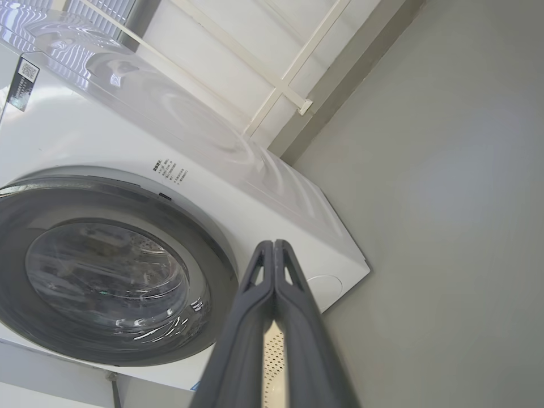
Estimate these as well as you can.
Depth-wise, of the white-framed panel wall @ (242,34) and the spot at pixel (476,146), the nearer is the spot at pixel (476,146).
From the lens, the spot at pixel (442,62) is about 75.8 centimeters away.
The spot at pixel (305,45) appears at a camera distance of 104.2 centimeters.
